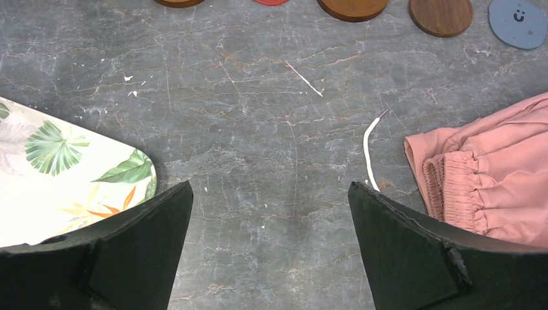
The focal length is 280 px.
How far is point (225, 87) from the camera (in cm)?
36.3
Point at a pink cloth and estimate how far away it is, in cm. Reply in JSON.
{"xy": [478, 163], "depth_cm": 29.8}
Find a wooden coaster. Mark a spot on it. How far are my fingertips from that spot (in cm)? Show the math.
Where the fingertips would meet: at (269, 187), depth: about 15.0 cm
Wooden coaster: at (442, 16), depth: about 39.2 cm
Forward = object depth - fingertip depth = 39.2 - 15.0 = 24.2 cm
Right of the fingertips: about 24.2 cm
Down from the fingertips: about -21.5 cm
Straight-line distance = sqrt(forward^2 + right^2 + down^2) = sqrt(24.2^2 + 24.2^2 + (-21.5)^2) = 40.4 cm
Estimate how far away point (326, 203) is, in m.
0.33
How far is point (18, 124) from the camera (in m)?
0.34
